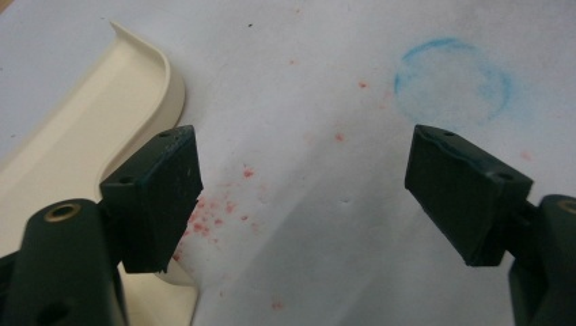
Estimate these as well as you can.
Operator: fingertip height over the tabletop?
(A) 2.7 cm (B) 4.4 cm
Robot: (A) 2.7 cm
